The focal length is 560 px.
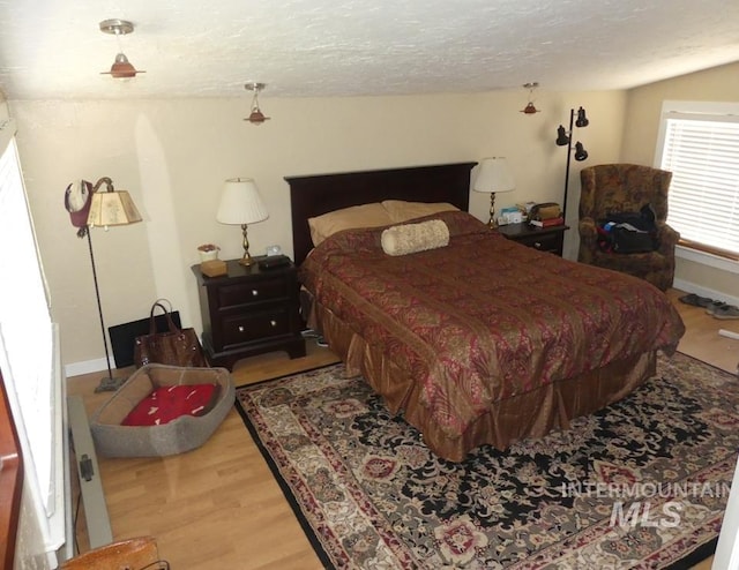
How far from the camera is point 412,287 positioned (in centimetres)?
330

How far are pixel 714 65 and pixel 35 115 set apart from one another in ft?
16.1

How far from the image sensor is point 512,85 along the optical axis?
438 cm

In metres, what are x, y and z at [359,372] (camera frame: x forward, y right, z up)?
(3.53, -0.06, -0.55)

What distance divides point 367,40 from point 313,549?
2.21 m

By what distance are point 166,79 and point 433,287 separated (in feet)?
6.03

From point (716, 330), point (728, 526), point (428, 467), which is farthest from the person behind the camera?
point (716, 330)

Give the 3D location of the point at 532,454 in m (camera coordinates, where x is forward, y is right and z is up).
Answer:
(2.92, 0.85, -0.88)

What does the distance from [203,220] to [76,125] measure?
96 cm

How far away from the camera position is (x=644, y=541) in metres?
2.34

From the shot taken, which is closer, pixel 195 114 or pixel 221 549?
pixel 221 549

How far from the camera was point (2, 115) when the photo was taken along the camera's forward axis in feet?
7.63

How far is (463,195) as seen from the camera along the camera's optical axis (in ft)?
15.8

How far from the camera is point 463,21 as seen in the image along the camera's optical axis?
2400mm

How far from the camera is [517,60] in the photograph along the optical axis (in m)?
3.41

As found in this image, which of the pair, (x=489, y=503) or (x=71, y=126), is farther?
(x=71, y=126)

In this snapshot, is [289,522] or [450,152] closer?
[289,522]

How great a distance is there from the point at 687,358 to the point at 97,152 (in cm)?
413

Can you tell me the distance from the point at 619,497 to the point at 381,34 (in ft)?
7.69

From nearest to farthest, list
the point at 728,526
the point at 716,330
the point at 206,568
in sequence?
the point at 728,526 → the point at 206,568 → the point at 716,330

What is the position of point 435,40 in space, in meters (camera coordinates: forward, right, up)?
(2.67, 0.31, 1.16)

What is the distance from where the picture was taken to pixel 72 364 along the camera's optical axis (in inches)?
150

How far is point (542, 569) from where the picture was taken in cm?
222
